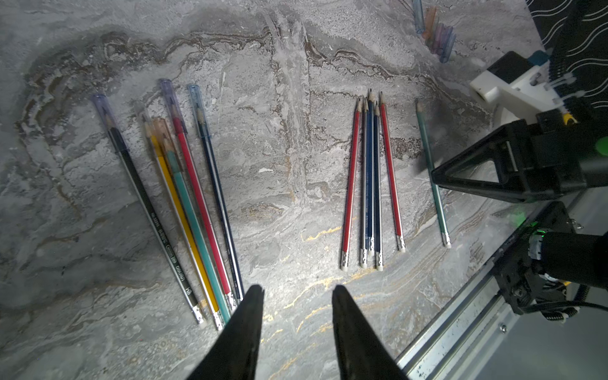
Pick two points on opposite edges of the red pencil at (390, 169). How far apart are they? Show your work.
Physical size ≈ 18.3 cm
Opposite edges: (380, 93), (401, 251)
Size in the image = √((401 - 380)² + (251 - 93)²) = 159 px
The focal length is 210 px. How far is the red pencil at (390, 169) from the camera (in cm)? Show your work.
Distance from the camera = focal length · physical size / size in the image = 210 · 18.3 / 159 = 24.2 cm
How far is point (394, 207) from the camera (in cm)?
25.5
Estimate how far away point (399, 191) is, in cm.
26.2
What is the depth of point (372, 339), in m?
0.07
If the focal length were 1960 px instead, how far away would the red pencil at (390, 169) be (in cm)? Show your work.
Distance from the camera = focal length · physical size / size in the image = 1960 · 18.3 / 159 = 225.6 cm
